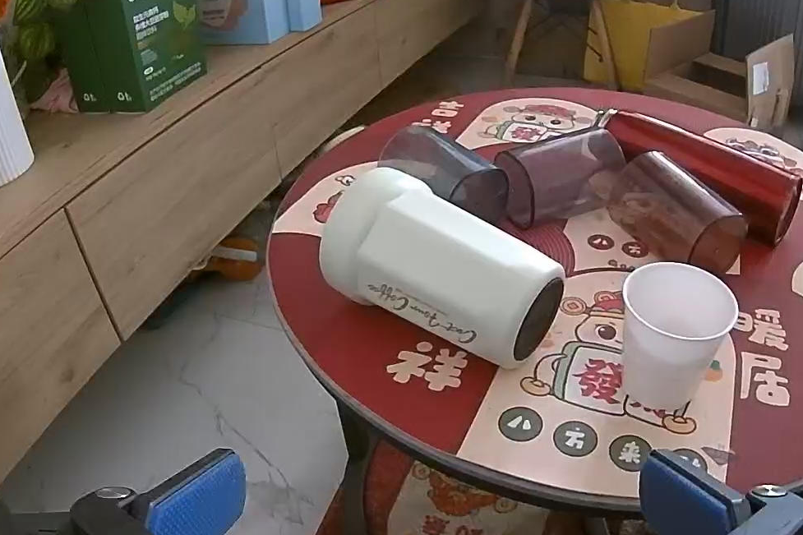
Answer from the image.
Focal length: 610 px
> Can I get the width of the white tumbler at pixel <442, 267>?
0.073 metres
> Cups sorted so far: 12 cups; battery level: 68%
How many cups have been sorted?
12 cups
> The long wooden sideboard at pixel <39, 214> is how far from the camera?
0.583 metres
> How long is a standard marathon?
A marathon is about 42.2 kilometres long.
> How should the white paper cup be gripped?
Gently, so it isn't crushed
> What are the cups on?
A round, red patterned table
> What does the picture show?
A robot gripper's view of a round red table with several cups and tumblers, most lying on their sides, next to a wooden cabinet.
